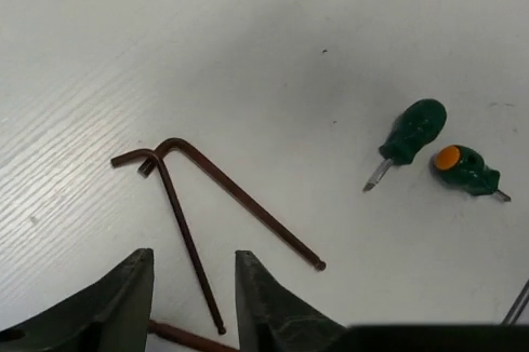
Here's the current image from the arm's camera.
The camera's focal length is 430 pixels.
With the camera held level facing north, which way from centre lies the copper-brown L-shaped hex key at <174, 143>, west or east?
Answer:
west
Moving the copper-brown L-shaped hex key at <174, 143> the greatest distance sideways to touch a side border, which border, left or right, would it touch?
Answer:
right
